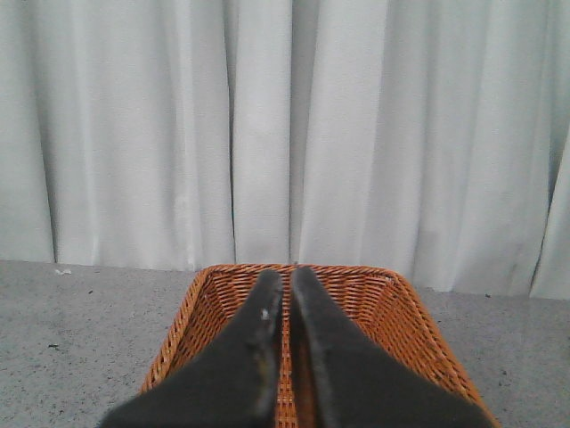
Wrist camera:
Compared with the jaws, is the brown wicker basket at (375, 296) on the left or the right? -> Hmm, right.
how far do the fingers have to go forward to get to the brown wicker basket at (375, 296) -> Estimated 13.7 in.
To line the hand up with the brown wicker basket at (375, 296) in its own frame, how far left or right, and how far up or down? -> It's 4.4 in right and 8.7 in down.
